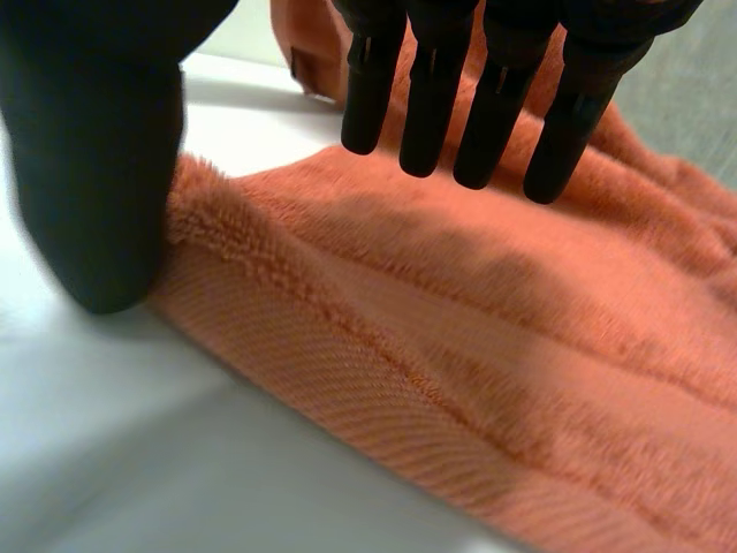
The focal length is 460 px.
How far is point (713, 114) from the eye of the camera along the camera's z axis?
52.3cm

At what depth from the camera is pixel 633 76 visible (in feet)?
1.87

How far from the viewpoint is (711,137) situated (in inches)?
20.78

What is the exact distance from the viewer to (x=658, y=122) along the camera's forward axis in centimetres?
56.0

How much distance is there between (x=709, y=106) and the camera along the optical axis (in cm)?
52.4

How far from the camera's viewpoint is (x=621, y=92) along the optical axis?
0.58m

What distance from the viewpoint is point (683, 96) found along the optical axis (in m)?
0.54

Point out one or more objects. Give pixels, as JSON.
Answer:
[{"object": "towel", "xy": [484, 334]}]

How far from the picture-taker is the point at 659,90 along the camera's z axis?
1.816 ft
